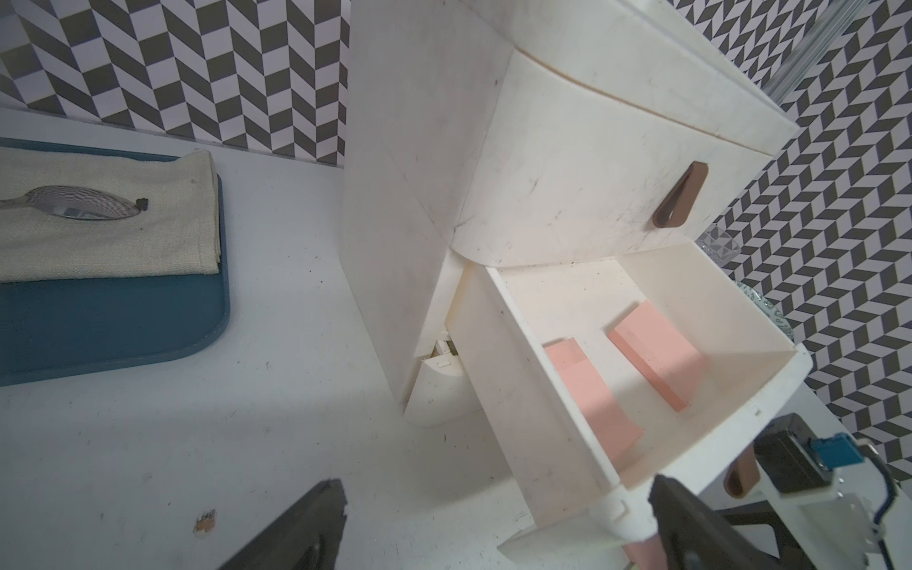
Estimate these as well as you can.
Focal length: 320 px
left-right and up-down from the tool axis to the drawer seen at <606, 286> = right by 124 mm, down by 41 mm
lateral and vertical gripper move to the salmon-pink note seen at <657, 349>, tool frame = right by 151 mm, down by 70 mm
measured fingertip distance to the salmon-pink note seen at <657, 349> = 239 mm
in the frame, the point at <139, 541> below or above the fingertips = below
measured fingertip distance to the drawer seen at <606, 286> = 269 mm
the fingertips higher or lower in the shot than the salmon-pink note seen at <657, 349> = lower
